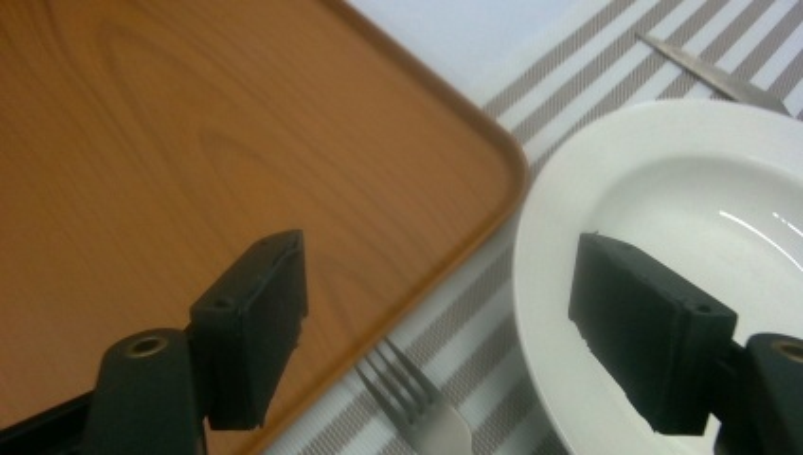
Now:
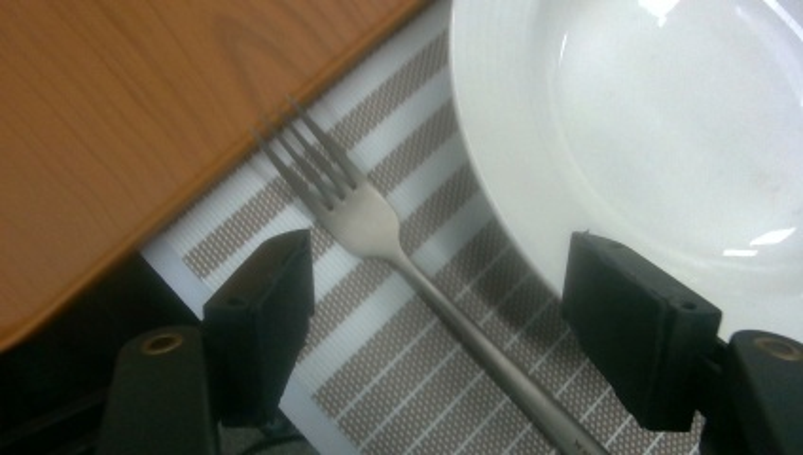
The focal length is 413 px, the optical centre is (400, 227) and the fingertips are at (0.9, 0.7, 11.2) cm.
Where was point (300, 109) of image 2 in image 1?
[384, 333]
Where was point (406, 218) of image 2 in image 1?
[476, 429]
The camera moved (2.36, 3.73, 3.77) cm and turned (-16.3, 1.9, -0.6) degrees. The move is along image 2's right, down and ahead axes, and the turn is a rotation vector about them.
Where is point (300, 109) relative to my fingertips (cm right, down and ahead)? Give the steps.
Match in image 1: (384, 333)
Lens distortion: small
With the camera's turn undone = (384, 333) rotated by (16.3, -1.9, 0.6) degrees = (370, 213)
Parallax in y = 213 - 109 = 104 px
Pixels from centre = 213 - 227 = -14 px
Depth = (focal length × move down - pixels from centre × move ahead) / parallax = (413 × 3.73 - (-14) × 3.77) / 104 = (1540.49 - (-52.78)) / 104 = 1593.27 / 104 = 15.3 cm
Right of the camera = (x - centre x) × depth / focal length = (300 - 400) × 15.3 / 413 = -3.7 cm
Down from the camera = (y - centre y) × depth / focal length = (109 - 227) × 15.3 / 413 = -4.4 cm
Offset = (right, down, depth) - fingertips = (-3.7, -4.4, 15.3) - (0.9, 0.7, 11.2) = (-4.6, -5.1, 4.1) cm
If I closed now, would that point be between the fingertips? no
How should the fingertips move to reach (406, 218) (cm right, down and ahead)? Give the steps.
Match in image 1: (476, 429)
Lens distortion: small
With the camera's turn undone = (476, 429) rotated by (16.3, -1.9, 0.6) degrees = (454, 298)
Parallax in y = 298 - 218 = 80 px
Pixels from centre = 298 - 227 = 71 px
Depth = (focal length × move down - pixels from centre × move ahead) / parallax = (413 × 3.73 - 71 × 3.77) / 80 = (1540.49 - 267.67) / 80 = 1272.82 / 80 = 15.9 cm
Right of the camera = (x - centre x) × depth / focal length = (406 - 400) × 15.9 / 413 = 0.2 cm
Down from the camera = (y - centre y) × depth / focal length = (218 - 227) × 15.9 / 413 = -0.3 cm
Offset = (right, down, depth) - fingertips = (0.2, -0.3, 15.9) - (0.9, 0.7, 11.2) = (-0.7, -1.0, 4.7) cm
If I closed now, would that point be between the fingertips? no
